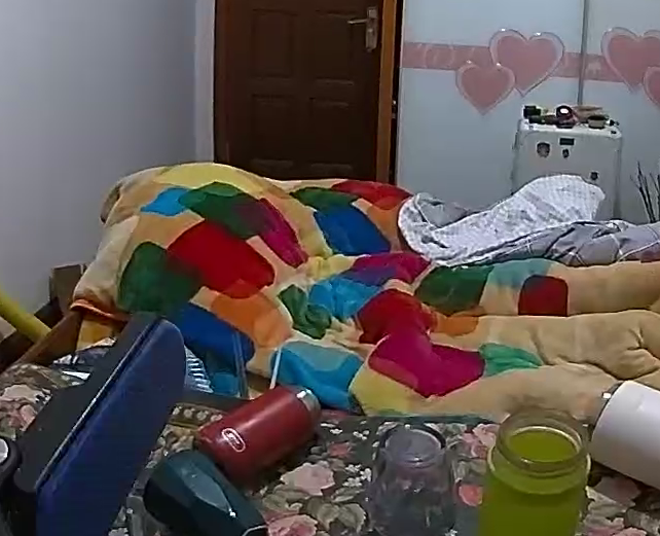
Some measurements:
depth to the surface at (584, 118)	2.031 metres
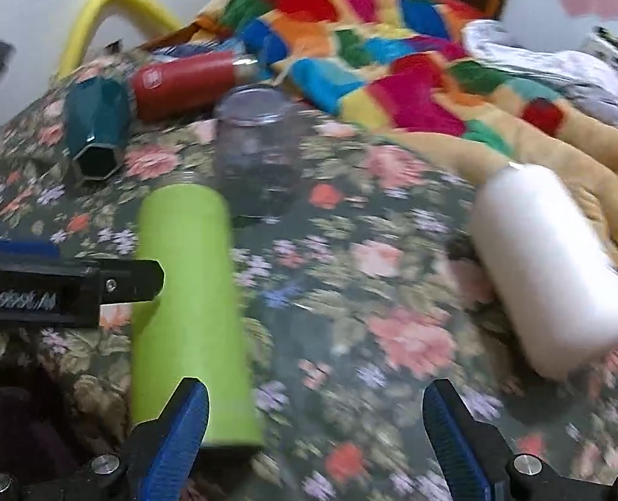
depth to the surface at (463, 38)	0.851 metres
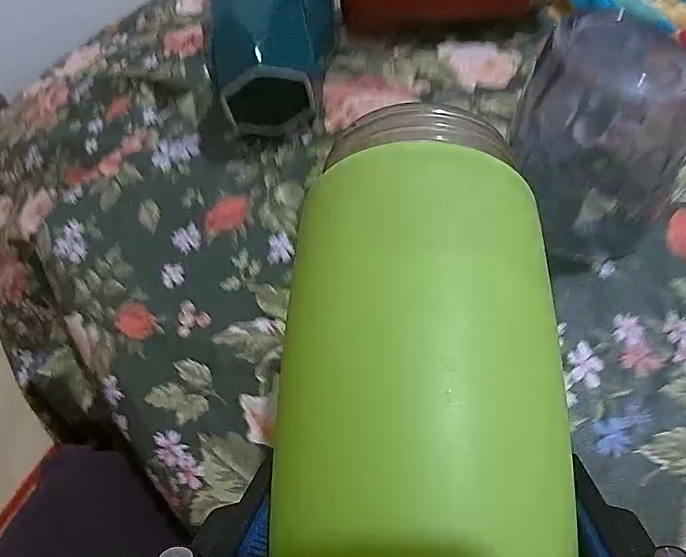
depth to the surface at (629, 314)	0.169 metres
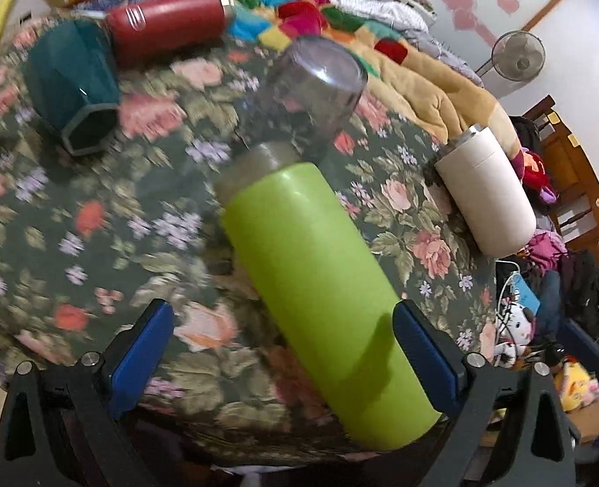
depth to the surface at (195, 315)	0.144 metres
